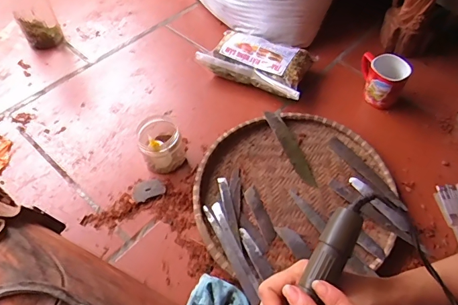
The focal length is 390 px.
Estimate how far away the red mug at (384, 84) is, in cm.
80.9
